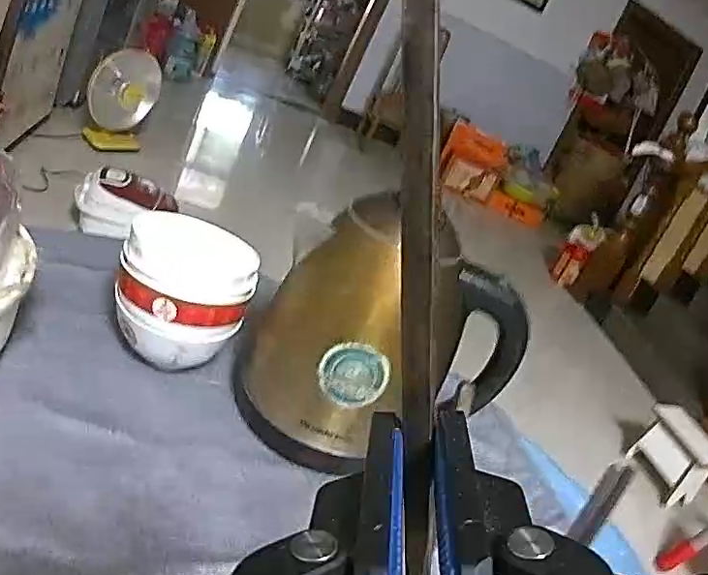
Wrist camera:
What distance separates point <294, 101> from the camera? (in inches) 177.0 inches.
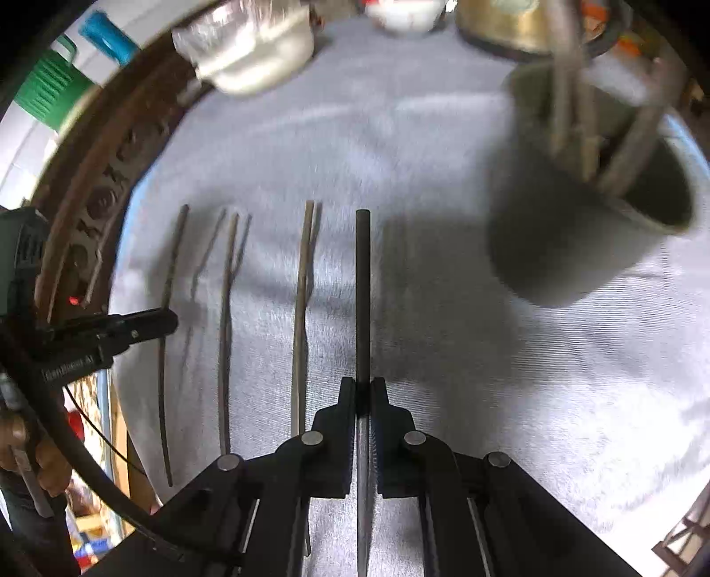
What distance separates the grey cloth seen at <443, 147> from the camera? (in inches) 6.5 inches.
